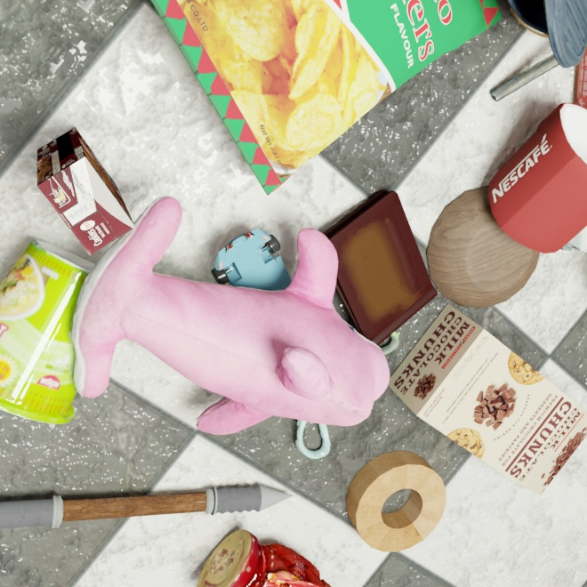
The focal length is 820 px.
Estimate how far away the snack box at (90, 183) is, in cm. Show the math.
Endpoints: (47, 143), (115, 240)
True span ≈ 7.9 cm
Span in the image = sqrt((115 - 47)^2 + (240 - 143)^2) = 118 px
Depth = focal length * true span / span in the image = 820 * 7.9 / 118 = 54.9 cm
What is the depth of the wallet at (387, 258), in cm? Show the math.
Endpoints: (353, 208), (401, 326)
True span ≈ 10.9 cm
Span in the image = sqrt((401 - 353)^2 + (326 - 208)^2) = 127 px
Depth = focal length * true span / span in the image = 820 * 10.9 / 127 = 70.4 cm
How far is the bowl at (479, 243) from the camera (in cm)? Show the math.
Endpoints: (443, 208), (513, 295)
True span ≈ 10.2 cm
Span in the image = sqrt((513 - 443)^2 + (295 - 208)^2) = 112 px
Depth = focal length * true span / span in the image = 820 * 10.2 / 112 = 74.7 cm
